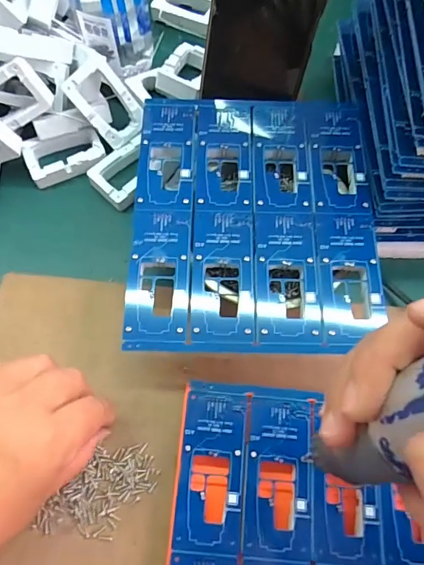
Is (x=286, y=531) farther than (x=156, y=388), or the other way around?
(x=156, y=388)

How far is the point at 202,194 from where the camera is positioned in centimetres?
29.4

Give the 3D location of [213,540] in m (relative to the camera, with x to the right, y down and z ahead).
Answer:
(0.001, 0.150, 0.252)

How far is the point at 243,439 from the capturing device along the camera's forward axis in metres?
0.27

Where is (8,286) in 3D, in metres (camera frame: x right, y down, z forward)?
(-0.149, 0.003, 0.316)

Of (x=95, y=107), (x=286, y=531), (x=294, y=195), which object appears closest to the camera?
(x=286, y=531)

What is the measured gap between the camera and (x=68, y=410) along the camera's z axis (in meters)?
0.23

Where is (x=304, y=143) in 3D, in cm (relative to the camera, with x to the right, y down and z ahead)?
(6.7, -10.1, 30.9)

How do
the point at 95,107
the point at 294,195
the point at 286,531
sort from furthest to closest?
the point at 95,107, the point at 294,195, the point at 286,531

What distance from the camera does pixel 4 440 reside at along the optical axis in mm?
203

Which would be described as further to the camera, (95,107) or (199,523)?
(95,107)

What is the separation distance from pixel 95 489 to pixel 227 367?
0.373ft

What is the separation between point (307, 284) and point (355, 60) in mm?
194

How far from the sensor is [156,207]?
0.29 metres

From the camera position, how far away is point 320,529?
253 millimetres

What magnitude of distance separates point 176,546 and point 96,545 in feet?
0.18

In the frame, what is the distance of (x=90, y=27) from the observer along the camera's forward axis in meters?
0.33

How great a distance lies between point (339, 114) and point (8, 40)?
244mm

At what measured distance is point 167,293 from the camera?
270mm

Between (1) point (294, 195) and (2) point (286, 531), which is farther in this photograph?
(1) point (294, 195)

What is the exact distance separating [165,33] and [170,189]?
0.22 m

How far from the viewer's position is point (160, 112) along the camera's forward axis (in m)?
0.32

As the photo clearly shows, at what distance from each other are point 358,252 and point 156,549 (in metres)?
0.22
